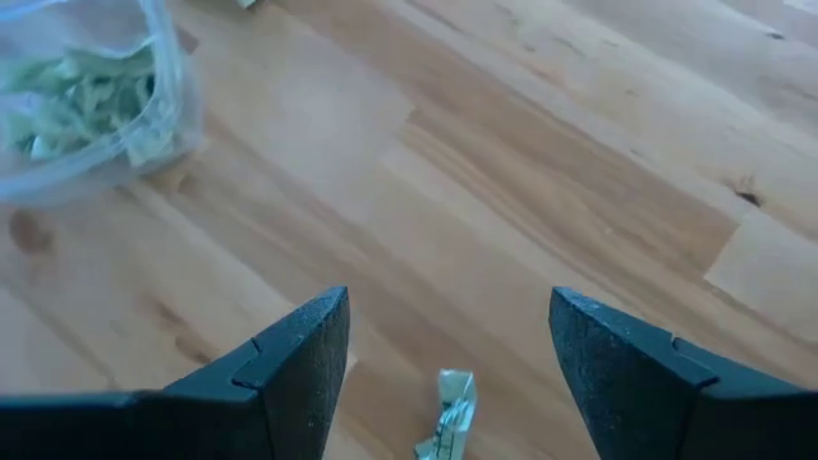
> how far is the container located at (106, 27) away from the gripper tips
Round it. Write numbers in words.
thirty centimetres
